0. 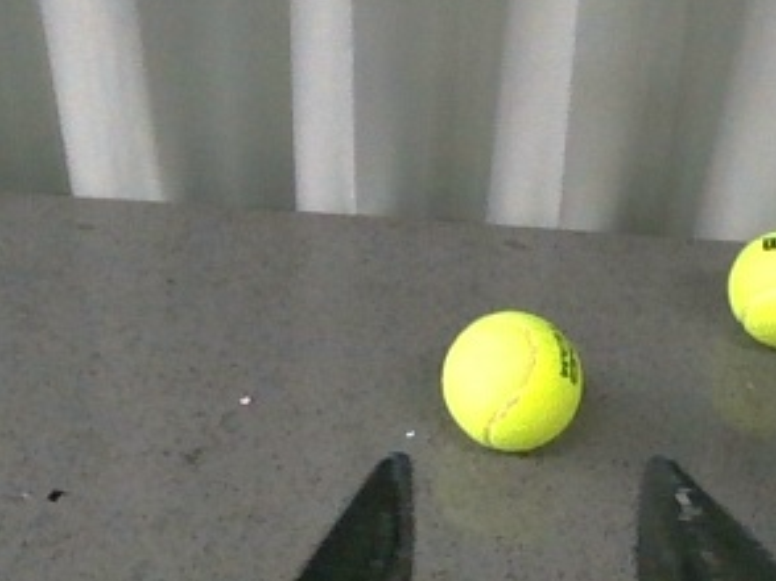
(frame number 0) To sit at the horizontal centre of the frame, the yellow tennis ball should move left.
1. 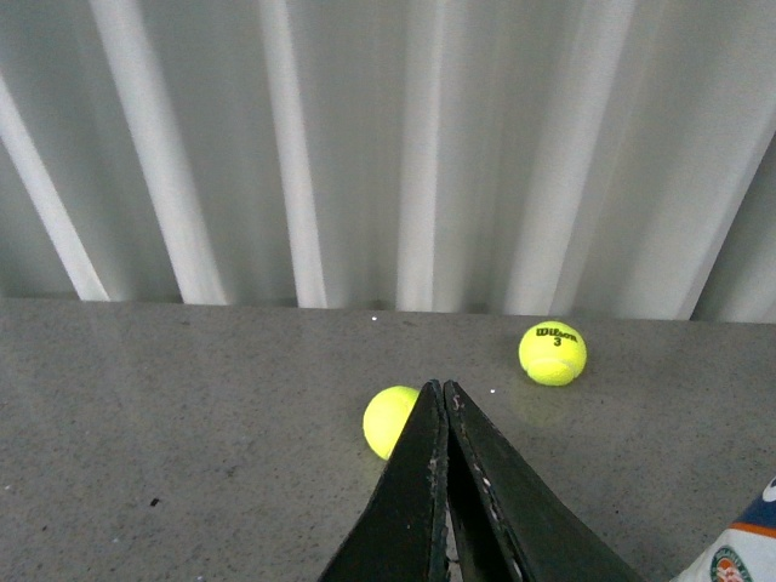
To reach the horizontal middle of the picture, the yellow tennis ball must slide left.
